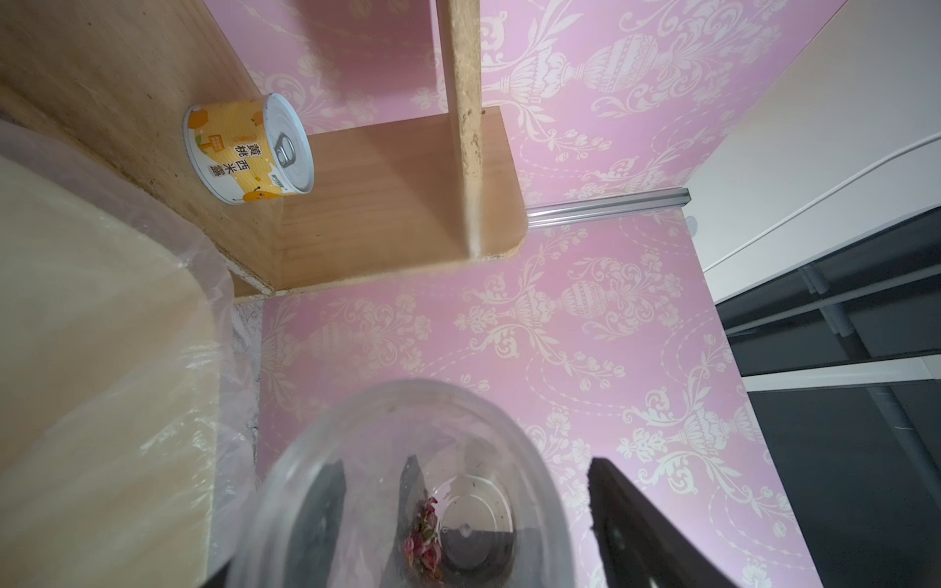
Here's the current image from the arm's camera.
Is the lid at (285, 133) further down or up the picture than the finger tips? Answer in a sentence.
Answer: The lid at (285, 133) is further up in the picture.
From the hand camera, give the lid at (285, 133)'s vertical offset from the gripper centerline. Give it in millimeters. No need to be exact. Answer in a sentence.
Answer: On the wrist cam picture, the lid at (285, 133) is away from where the fingers aim, vertically, by 72 millimeters up.
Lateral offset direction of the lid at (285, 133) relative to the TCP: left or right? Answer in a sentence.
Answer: With respect to the fingers, the lid at (285, 133) is located on the left.
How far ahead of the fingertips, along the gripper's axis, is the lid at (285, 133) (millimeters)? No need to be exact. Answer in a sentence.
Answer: The forward distance from the fingertips along the approach axis to the lid at (285, 133) is 238 millimeters.
